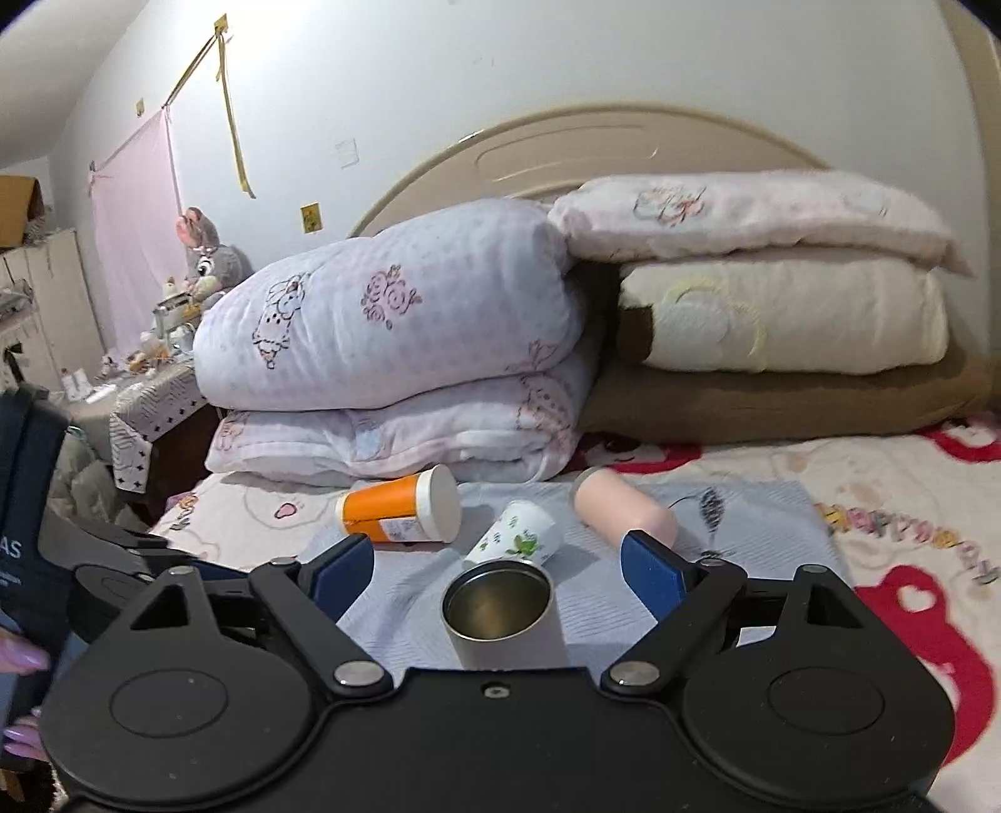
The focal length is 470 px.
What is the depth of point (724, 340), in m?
0.517
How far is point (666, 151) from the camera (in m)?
0.774
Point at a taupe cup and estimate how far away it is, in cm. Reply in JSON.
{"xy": [498, 611], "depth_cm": 30.0}
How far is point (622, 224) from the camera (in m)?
0.532
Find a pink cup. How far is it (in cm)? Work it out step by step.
Location: (606, 503)
Edge pixels: (605, 540), (639, 491)
Span in the image = √((639 - 605)² + (540 - 491)²) = 60 px
Physical span ≈ 5.6 cm
Distance = focal length · physical span / span in the image = 470 · 5.6 / 60 = 43.9 cm
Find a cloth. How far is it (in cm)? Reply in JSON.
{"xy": [457, 294], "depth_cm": 50.5}
